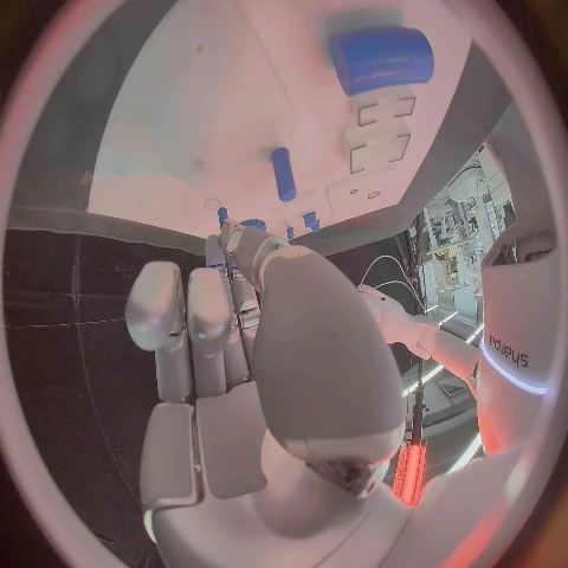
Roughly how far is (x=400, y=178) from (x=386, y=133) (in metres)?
0.141

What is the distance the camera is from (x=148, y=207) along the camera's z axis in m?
0.155

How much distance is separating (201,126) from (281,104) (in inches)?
2.48

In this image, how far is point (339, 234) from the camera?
46.9 centimetres

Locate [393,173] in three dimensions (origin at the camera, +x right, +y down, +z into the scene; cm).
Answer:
(17.7, -13.6, 18.5)

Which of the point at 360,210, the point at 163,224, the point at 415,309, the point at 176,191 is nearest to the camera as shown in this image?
the point at 176,191

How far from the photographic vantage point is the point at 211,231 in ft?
0.873

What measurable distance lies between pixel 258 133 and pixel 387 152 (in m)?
0.134

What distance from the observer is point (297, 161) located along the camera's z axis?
0.514ft

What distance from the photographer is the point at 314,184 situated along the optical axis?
20.1 centimetres

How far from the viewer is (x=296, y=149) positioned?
141 mm

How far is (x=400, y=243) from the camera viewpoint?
655 millimetres

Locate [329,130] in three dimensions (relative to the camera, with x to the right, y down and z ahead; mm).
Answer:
(49, -117, 121)

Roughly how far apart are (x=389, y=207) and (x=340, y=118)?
11.86 inches

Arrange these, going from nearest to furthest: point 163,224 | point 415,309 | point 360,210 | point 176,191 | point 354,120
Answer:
point 354,120, point 176,191, point 163,224, point 360,210, point 415,309

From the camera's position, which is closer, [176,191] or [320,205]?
[176,191]

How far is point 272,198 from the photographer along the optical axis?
21.7 cm

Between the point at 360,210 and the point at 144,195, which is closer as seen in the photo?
the point at 144,195

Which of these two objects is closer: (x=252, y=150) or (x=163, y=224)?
(x=252, y=150)

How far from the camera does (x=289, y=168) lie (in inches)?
4.99

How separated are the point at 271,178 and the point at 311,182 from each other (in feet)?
0.191

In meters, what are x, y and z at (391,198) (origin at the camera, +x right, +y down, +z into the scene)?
(0.236, -0.143, 0.267)

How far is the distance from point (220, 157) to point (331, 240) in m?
0.458
